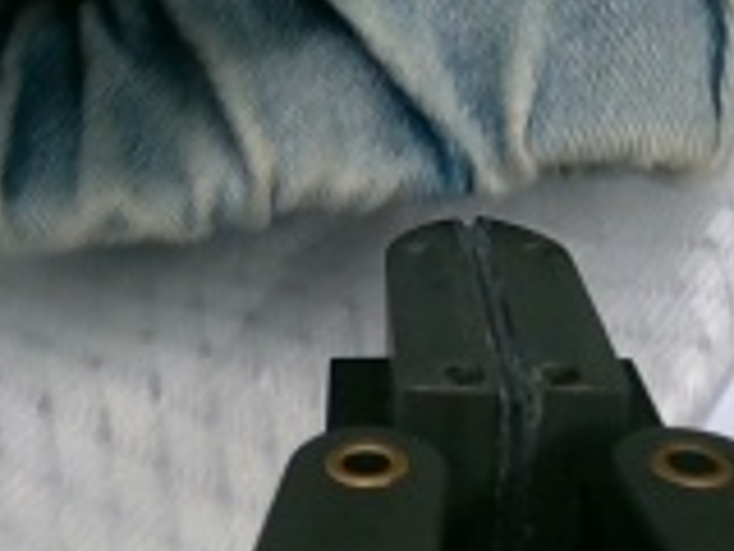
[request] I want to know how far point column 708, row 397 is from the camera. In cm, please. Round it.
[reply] 12 centimeters
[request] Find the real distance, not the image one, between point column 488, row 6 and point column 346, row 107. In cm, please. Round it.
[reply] 2 centimeters
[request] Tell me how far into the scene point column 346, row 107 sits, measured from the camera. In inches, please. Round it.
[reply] 4 inches
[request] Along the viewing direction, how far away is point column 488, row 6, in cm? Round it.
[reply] 10 centimeters
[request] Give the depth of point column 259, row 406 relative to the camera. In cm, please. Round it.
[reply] 12 centimeters
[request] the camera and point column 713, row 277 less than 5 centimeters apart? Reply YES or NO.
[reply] NO
